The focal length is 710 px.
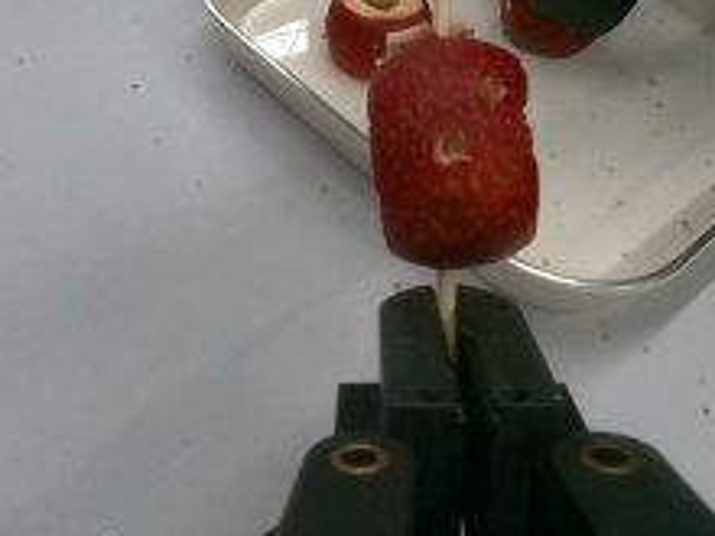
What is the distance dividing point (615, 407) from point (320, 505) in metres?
0.102

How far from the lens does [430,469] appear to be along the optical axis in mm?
74

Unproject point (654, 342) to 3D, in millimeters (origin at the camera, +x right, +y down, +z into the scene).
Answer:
(67, 17, 157)

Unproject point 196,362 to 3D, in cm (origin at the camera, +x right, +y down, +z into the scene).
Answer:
(-3.3, 1.9, 14.4)

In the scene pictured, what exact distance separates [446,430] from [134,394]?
8.3cm

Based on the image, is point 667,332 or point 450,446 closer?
point 450,446

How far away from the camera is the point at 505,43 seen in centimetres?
21.4

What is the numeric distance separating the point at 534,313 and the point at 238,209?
0.239ft

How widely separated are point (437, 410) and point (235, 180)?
0.373ft

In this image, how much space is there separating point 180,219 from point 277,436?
6.0 centimetres

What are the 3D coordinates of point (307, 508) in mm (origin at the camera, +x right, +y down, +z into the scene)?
(-4, 21, 62)

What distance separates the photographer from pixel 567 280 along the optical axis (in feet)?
0.459

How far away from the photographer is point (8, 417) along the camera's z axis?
133 millimetres

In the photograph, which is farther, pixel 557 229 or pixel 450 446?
pixel 557 229

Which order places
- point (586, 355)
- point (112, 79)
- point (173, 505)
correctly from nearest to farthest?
point (173, 505), point (586, 355), point (112, 79)

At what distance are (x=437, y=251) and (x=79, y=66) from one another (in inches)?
5.80

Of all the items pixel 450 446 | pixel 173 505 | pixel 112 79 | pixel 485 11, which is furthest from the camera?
pixel 485 11

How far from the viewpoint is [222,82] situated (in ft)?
0.644

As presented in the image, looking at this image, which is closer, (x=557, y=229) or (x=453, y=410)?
(x=453, y=410)

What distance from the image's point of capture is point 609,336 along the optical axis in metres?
0.157

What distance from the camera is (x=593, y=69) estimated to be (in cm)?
21.1

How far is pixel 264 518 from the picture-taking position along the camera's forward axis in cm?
12.6

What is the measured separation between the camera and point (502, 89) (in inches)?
3.25
